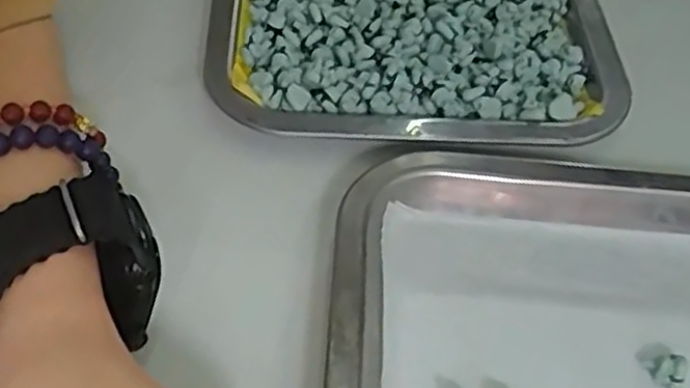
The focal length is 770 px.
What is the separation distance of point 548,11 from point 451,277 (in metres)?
0.162

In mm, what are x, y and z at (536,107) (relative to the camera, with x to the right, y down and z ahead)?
(84, -39, 343)

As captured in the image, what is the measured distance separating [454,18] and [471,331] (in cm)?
15.3

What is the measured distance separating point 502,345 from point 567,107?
0.389 ft

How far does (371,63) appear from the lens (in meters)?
0.349

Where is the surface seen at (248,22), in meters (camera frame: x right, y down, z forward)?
(-0.047, -0.084, 0.368)

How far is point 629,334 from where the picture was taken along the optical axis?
11.61 inches

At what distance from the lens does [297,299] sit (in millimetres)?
286

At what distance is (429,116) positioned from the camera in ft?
1.112

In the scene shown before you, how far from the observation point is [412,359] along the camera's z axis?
280 mm

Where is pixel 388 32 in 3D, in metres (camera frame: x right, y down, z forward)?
(0.020, -0.076, 0.358)

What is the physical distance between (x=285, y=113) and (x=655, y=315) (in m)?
0.167

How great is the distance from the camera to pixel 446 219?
0.318 m

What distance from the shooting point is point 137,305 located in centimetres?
24.7

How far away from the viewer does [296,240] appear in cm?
30.9

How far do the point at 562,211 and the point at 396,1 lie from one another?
0.422 ft

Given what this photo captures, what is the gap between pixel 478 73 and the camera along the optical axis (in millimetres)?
350
